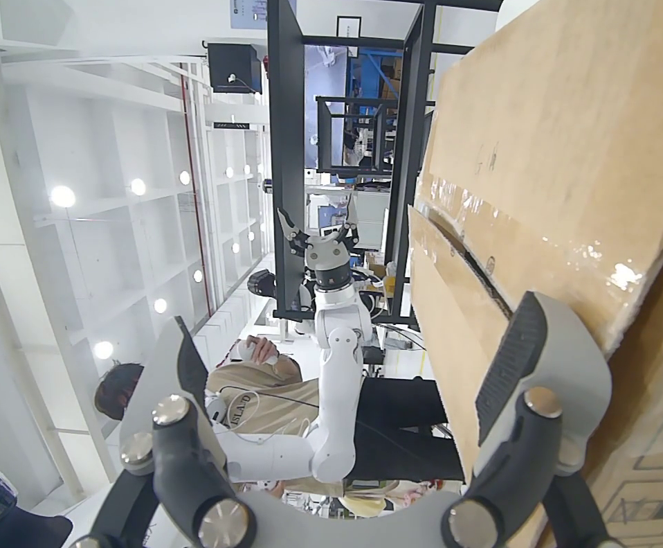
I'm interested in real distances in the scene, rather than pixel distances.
Point (254, 72) from point (116, 332), distance? Reply in plain English.
Best guess: 354 cm.
How far is point (192, 513) from where the picture was taken? Reply in plain English.
I'd say 6 cm.
What's the z-distance of point (82, 275) from the camera? Reply in plain English.
About 408 cm.
What's the camera depth reading for point (77, 187)? Reply in plain English.
About 406 cm from the camera.
Where along the depth axis is point (570, 484), counting from the camera? Reply in plain English.
Maybe 7 cm.
Tell me if point (116, 332) is nearer to the camera than 200 cm. (yes/no)
no
Looking at this photo, what's the depth of point (15, 446)? Reply in plain English.
Maybe 342 cm.
What depth does the camera see point (254, 72) at? Reply in plain English.
It's roughly 351 cm from the lens.
